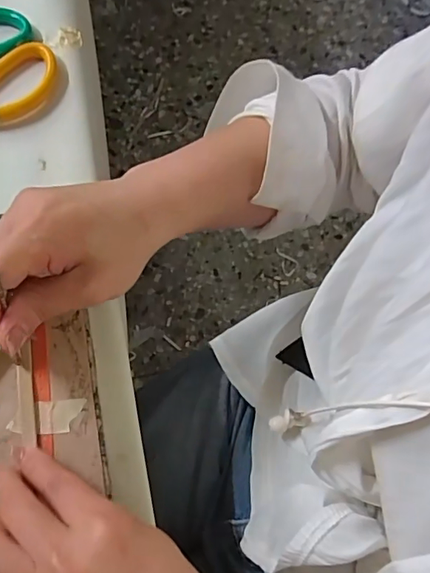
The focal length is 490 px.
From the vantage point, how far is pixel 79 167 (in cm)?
37.2

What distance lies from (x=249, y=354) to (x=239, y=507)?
120mm

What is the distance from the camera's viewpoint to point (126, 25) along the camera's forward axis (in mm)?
1375

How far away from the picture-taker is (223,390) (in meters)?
0.404

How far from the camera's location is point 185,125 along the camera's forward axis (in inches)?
50.29

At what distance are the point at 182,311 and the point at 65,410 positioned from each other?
0.802m

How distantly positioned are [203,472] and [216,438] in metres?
0.030

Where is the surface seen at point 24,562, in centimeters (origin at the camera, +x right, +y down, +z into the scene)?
(-8.4, 12.2, 19.3)

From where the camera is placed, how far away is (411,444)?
0.233m

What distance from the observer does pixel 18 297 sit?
9.53 inches

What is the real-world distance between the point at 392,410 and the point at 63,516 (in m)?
0.157

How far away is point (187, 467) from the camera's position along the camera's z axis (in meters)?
0.388

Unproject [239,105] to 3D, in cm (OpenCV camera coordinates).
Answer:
(1.2, -12.7, 38.6)

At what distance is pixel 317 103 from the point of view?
1.147ft

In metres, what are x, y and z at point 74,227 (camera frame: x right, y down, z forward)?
(-0.069, -0.027, 0.235)

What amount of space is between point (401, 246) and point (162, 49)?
126.0 centimetres

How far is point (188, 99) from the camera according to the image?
131.0 cm
